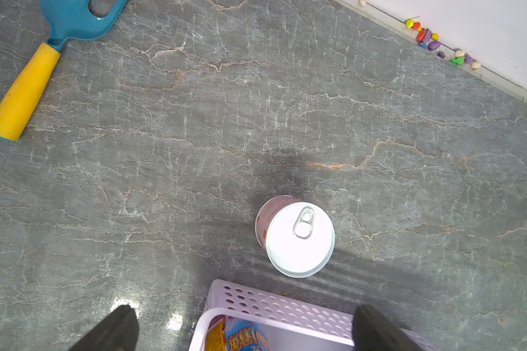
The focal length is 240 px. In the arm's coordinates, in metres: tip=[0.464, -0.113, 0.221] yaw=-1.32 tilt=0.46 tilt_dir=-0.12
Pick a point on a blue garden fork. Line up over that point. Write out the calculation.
Blue garden fork: pixel (52, 47)
Going straight down, the gripper lands at: (212, 218)
Offset right in the picture ≈ -0.168 m
Offset up in the picture ≈ 0.179 m
Picture right, in the arm's axes = (cos(yaw), sin(yaw)) = (cos(-1.32), sin(-1.32)) = (0.248, -0.969)
Picture up, in the arm's axes = (-sin(yaw), cos(yaw)) = (0.969, 0.248)
Move = offset right × picture right + offset up × picture up = -0.168 × (0.248, -0.969) + 0.179 × (0.969, 0.248) = (0.132, 0.207) m
New position = tip + move = (0.464, -0.113) + (0.132, 0.207) = (0.596, 0.094) m
Length of the move = √(0.132² + 0.207²) = 0.246 m
Lined up before moving (within 0.02 m)? 0.246 ≥ 0.02, so no
